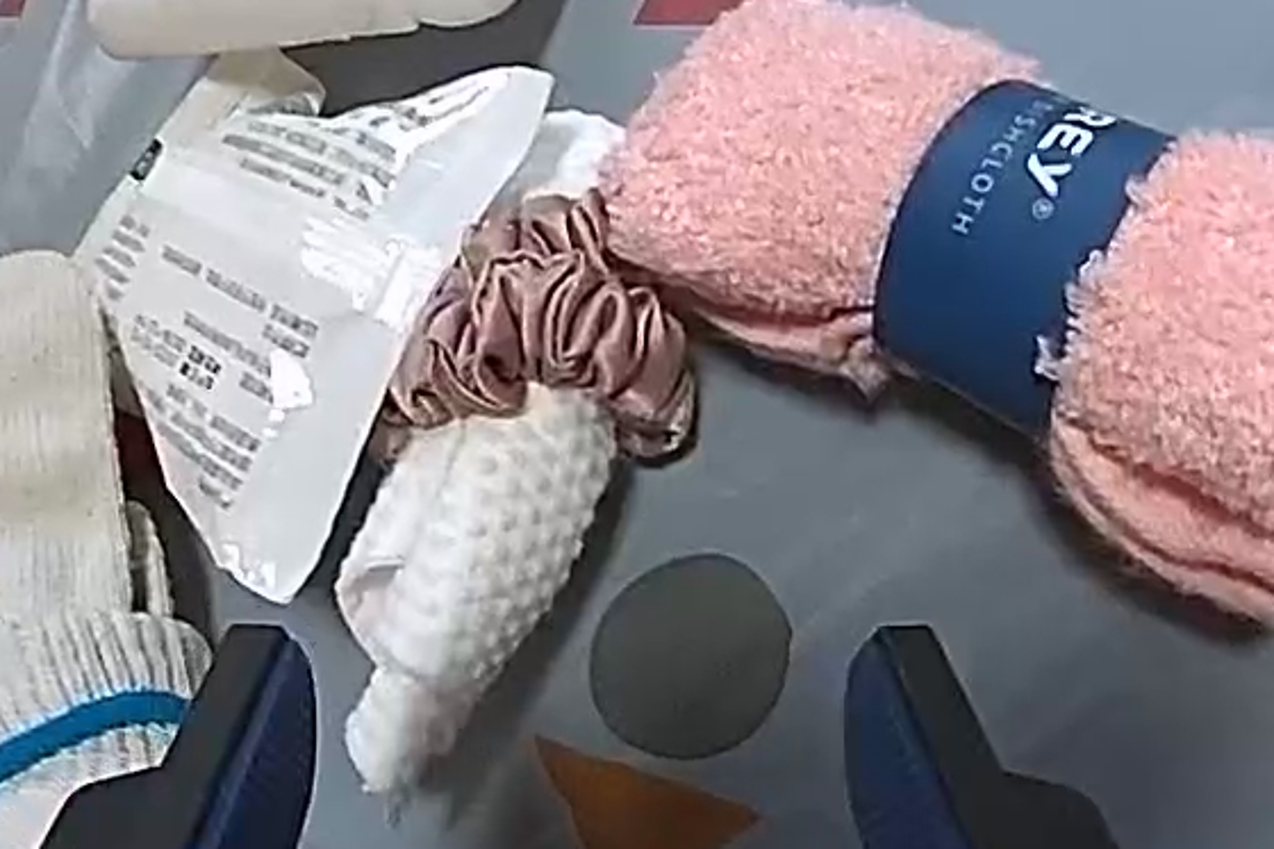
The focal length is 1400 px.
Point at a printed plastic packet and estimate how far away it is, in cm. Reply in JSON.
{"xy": [292, 267], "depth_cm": 21.3}
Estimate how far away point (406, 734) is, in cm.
17.6
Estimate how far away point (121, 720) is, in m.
0.209
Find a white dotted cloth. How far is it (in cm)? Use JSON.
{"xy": [485, 540], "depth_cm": 18.3}
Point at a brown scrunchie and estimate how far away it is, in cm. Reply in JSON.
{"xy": [542, 324], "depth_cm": 18.9}
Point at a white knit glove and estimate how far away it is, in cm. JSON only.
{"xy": [42, 517], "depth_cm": 23.4}
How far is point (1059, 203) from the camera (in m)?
0.156
